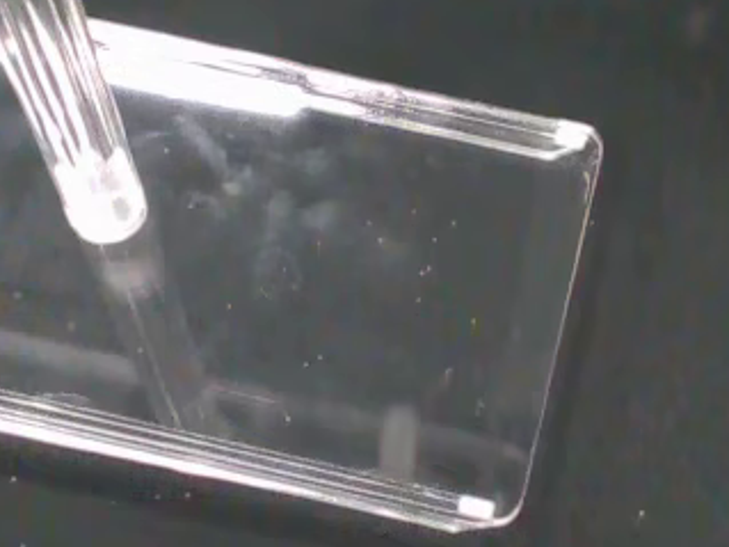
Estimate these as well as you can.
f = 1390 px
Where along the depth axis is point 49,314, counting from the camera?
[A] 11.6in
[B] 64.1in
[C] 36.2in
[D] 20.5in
A
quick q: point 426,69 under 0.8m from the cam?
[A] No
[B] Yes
B
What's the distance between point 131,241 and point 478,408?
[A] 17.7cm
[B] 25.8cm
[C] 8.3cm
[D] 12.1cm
C
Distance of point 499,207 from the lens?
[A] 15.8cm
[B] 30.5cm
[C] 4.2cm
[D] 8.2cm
B
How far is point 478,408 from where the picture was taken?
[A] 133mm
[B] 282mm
B
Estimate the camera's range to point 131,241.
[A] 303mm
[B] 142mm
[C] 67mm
A
